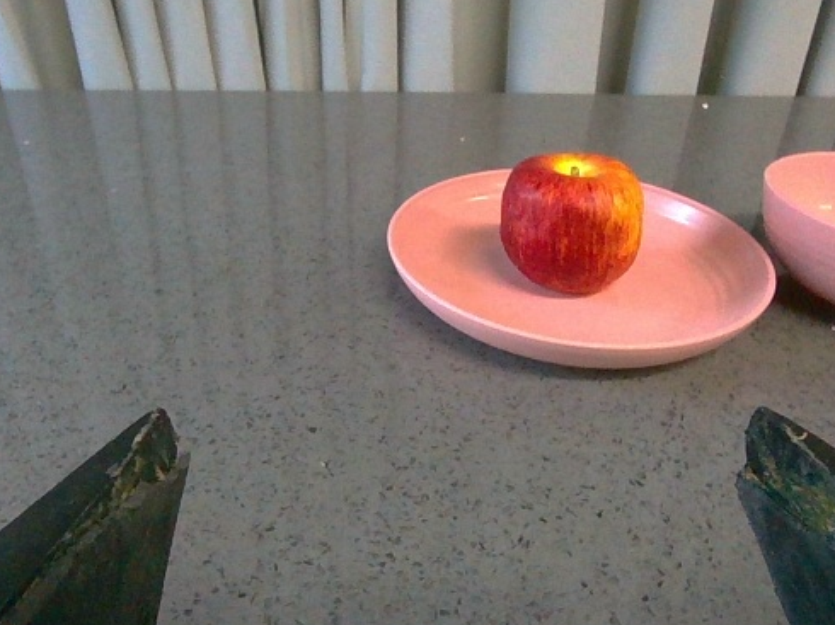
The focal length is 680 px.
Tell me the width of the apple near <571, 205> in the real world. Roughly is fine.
0.07 m
